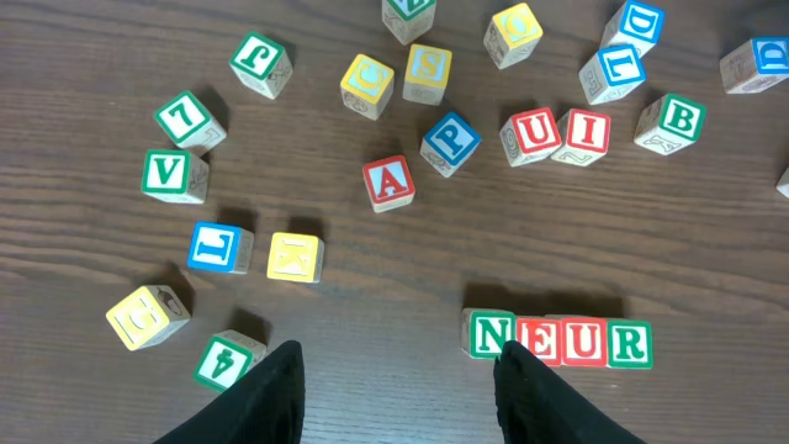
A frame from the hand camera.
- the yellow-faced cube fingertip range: 179 millimeters.
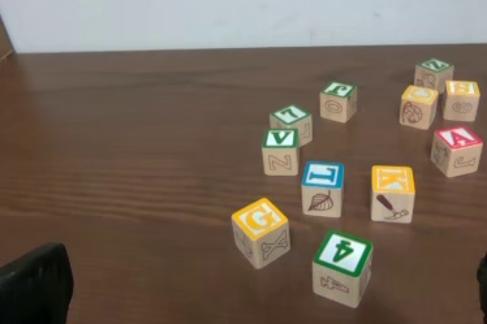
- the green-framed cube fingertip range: 174 millimeters.
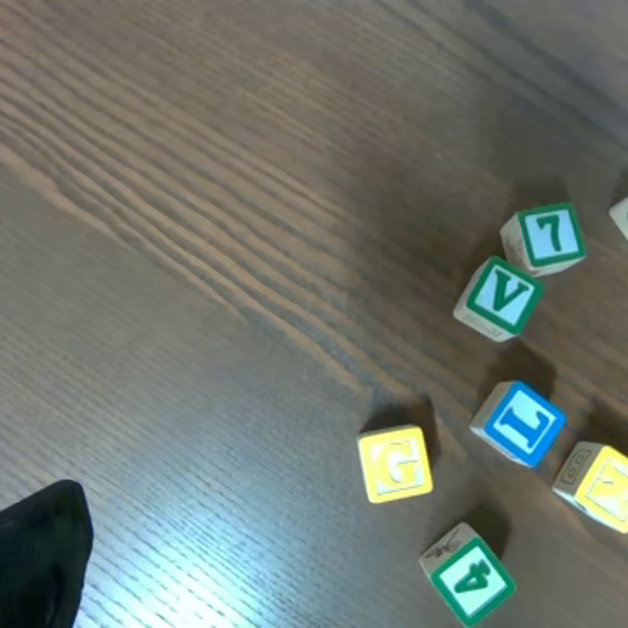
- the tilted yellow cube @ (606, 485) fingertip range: 210 millimeters.
